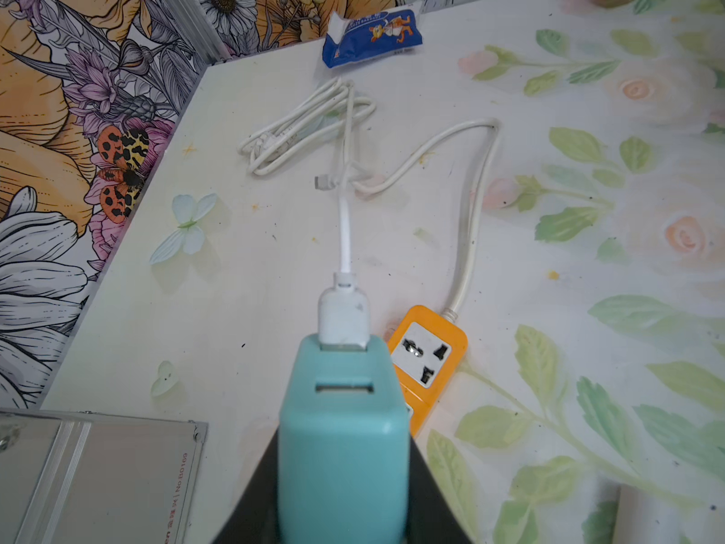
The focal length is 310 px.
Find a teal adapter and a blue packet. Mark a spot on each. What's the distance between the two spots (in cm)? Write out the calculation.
Teal adapter: at (345, 422), depth ≈ 6.1 cm
Blue packet: at (384, 32), depth ≈ 41.9 cm
Gap across the image ≈ 33.1 cm
Depth gap = 41.9 − 6.1 = 35.8 cm
Straight-line distance = √(gap across the image² + depth gap²) = √(33.1² + 35.8²) = 48.8 cm
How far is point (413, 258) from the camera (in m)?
0.296
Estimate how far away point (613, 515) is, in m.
0.185
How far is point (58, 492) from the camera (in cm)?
17.4
